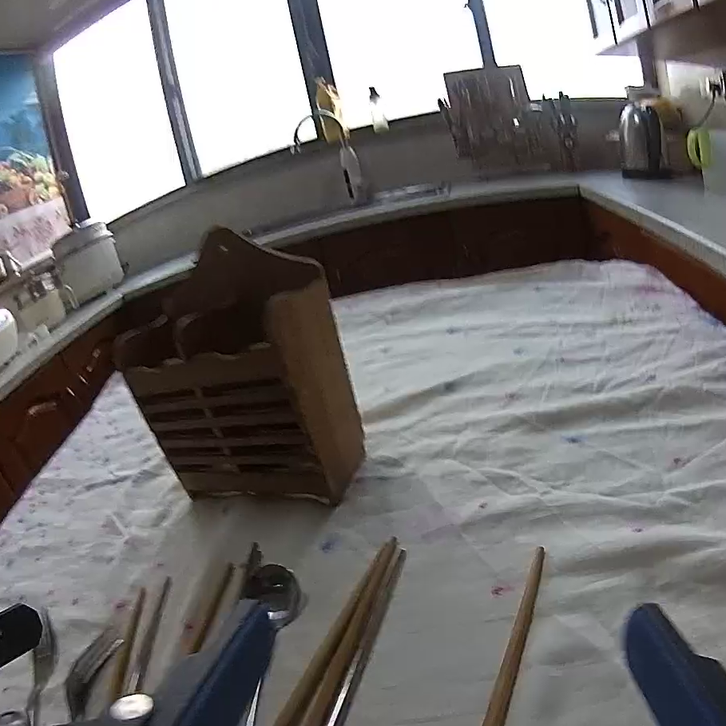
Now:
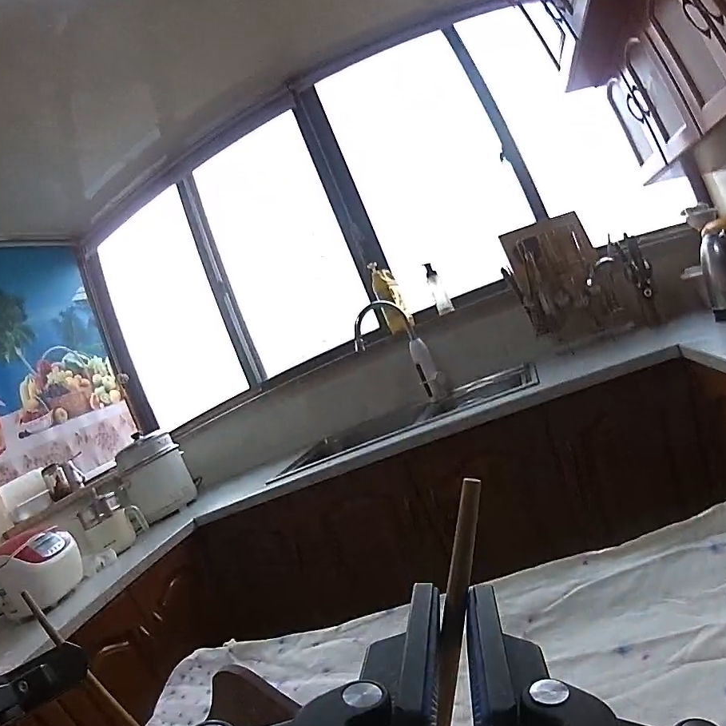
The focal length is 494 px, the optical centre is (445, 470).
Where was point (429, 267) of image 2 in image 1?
[373, 90]
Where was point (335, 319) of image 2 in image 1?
[276, 127]
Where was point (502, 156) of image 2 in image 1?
[466, 6]
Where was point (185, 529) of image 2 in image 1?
[113, 304]
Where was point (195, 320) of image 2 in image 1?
[141, 121]
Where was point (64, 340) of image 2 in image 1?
[11, 141]
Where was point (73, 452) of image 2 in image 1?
[11, 244]
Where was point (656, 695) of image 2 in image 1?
[468, 351]
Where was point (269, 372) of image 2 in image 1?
[205, 171]
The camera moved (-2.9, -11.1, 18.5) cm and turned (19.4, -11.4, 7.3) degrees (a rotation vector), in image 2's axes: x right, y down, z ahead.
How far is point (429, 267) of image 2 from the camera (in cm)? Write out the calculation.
Same point in image 1: (373, 90)
Lens distortion: too large to triangulate
Estimated depth ≈ 157.9 cm
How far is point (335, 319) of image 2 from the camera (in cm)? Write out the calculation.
Same point in image 1: (276, 127)
Lens distortion: too large to triangulate
Estimated depth ≈ 181.9 cm
